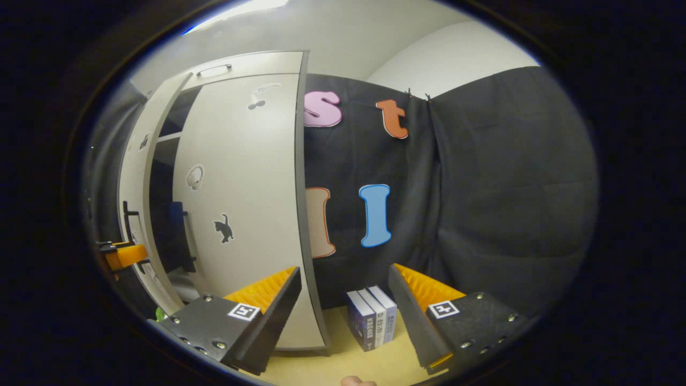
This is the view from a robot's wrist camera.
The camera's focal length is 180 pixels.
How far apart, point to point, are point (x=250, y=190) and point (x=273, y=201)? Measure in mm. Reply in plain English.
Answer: I'd say 44 millimetres.
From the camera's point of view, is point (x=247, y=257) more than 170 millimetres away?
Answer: yes
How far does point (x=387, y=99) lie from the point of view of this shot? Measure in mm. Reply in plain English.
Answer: About 768 millimetres from the camera.
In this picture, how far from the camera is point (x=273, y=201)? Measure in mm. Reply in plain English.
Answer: Point (x=273, y=201) sits about 256 millimetres away.
